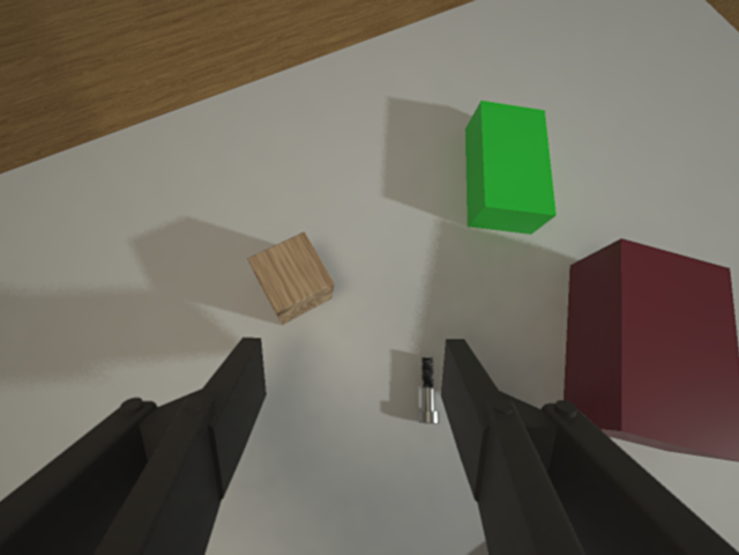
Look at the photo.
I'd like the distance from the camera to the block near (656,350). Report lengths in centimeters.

15.2

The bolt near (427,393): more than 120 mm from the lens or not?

yes

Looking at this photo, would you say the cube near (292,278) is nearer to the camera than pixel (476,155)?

yes

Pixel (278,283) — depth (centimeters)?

14.8

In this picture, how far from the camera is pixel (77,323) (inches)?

6.2

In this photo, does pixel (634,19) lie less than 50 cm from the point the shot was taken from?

yes

